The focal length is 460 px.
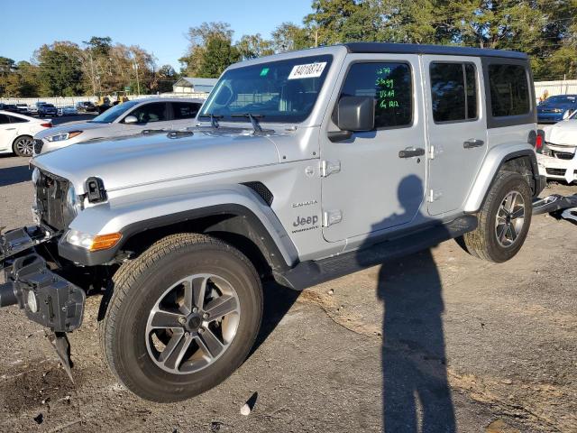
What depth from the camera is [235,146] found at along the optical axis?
2.93 metres

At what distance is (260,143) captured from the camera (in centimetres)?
300

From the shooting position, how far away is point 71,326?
2436 millimetres

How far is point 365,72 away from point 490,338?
222cm

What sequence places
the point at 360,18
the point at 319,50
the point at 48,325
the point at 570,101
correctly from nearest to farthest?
the point at 48,325
the point at 319,50
the point at 570,101
the point at 360,18

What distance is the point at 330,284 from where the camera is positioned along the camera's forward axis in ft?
14.8

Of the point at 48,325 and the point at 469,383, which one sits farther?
the point at 469,383

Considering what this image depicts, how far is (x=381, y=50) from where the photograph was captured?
3611 millimetres

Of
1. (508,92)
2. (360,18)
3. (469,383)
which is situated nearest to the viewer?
(469,383)

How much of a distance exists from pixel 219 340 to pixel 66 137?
28.4 ft

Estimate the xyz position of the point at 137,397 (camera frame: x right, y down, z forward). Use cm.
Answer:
(-93, 112, 284)

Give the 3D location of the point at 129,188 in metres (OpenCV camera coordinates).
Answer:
(-0.88, -0.16, 2.55)

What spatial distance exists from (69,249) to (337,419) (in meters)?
1.76

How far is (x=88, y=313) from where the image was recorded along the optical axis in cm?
401

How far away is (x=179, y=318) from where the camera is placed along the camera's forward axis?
2699 mm

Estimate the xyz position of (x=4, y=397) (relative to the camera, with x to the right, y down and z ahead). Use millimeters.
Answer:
(-1772, 1130, 2871)

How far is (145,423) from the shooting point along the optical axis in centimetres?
264

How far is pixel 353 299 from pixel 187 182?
83.5 inches

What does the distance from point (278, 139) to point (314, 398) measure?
5.49 feet

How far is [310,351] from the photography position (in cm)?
335

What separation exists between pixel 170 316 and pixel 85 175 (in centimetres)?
92

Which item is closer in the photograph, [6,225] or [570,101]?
[6,225]

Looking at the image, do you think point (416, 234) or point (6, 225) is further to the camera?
point (6, 225)
